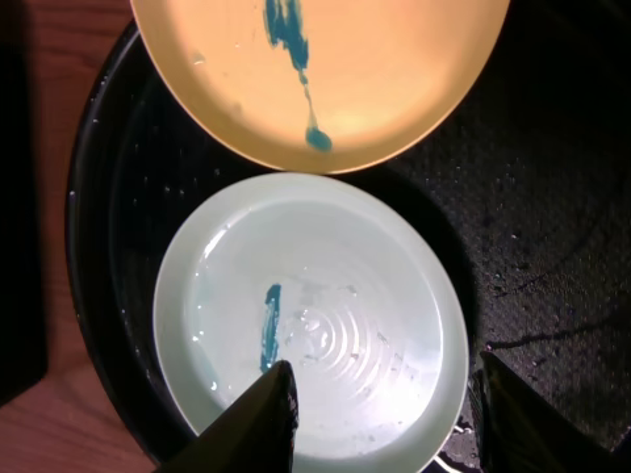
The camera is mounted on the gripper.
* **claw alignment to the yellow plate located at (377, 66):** right 0.0 in / up 2.3 in
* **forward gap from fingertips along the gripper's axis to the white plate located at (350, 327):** 4.8 in
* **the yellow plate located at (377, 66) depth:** 8.2 in
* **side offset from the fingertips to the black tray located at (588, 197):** right 3.9 in
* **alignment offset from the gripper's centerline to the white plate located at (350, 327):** left 0.5 in / down 2.9 in
